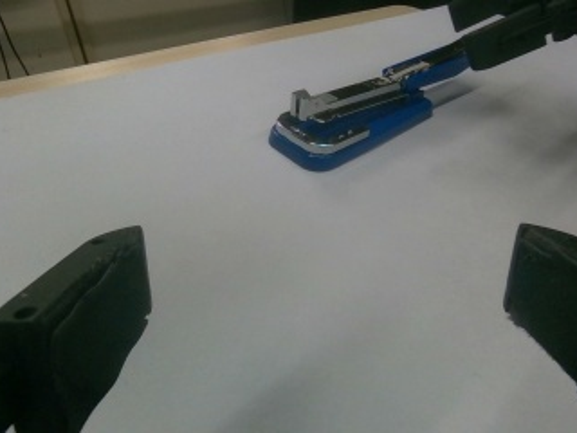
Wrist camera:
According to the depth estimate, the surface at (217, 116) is 0.305 meters from the camera.
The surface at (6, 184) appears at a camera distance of 0.234 meters.
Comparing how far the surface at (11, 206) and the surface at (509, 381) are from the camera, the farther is the surface at (11, 206).
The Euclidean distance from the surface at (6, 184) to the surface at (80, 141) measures 0.056 meters.
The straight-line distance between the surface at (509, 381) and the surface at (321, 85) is 0.276 meters.
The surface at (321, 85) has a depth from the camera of 0.352 meters.
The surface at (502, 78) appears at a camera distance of 0.378 meters.
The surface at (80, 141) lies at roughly 0.272 meters from the camera.
